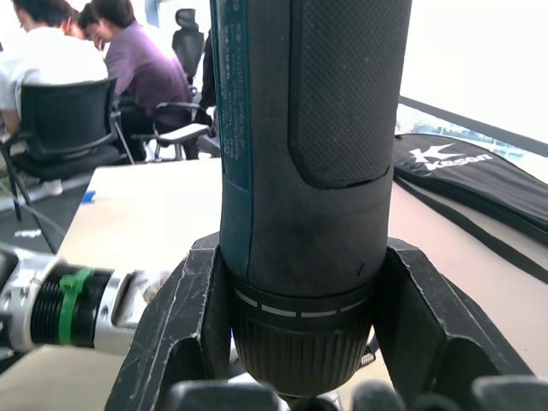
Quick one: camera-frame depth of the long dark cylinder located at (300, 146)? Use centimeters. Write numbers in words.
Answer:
Six centimetres
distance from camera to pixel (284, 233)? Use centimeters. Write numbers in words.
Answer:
Six centimetres
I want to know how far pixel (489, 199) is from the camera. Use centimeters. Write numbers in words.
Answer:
Fifty centimetres
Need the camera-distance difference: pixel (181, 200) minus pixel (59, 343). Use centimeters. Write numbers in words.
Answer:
Thirty-two centimetres
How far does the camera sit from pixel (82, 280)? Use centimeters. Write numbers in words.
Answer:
Twenty-three centimetres
